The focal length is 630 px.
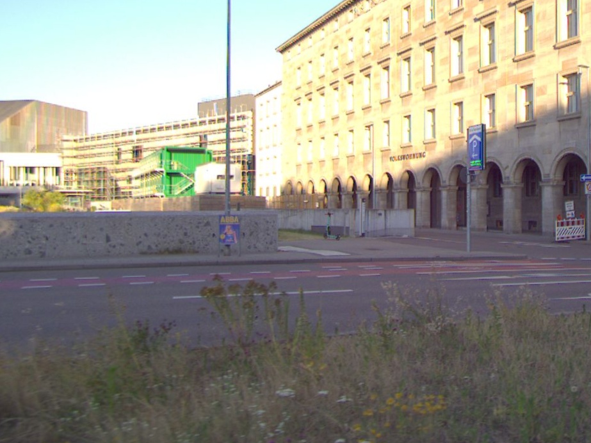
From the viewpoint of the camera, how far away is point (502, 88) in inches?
1436

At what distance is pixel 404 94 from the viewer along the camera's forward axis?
47911 mm

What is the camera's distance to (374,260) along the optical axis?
18.3m

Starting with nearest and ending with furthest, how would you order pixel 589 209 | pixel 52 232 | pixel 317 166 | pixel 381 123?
1. pixel 52 232
2. pixel 589 209
3. pixel 381 123
4. pixel 317 166

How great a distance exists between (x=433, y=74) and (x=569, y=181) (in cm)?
1309

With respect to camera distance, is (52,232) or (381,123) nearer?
(52,232)

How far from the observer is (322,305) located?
9.23 metres

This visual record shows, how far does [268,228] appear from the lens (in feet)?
80.6

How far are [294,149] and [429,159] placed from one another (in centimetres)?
2954

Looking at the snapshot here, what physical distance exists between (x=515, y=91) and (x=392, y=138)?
15.7 metres

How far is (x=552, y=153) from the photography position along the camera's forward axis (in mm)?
32396

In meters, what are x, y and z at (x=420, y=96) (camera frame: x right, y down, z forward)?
(9.24, -8.90, 45.70)

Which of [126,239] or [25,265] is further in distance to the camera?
[126,239]

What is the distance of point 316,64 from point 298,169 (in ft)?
38.8

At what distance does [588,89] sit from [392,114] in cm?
2129

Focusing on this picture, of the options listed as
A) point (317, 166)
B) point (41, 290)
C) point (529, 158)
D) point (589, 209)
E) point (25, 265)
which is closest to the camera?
point (41, 290)

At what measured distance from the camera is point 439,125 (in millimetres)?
43288

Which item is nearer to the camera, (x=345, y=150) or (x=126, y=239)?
(x=126, y=239)

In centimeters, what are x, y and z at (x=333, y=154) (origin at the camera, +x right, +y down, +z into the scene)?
(379, -624, 6152)

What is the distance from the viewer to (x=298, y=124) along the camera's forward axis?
70.8m

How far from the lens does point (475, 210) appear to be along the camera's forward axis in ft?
130

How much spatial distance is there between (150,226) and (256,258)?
539cm

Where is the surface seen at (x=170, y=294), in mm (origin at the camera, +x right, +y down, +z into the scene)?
(-2041, 1163, 11304)
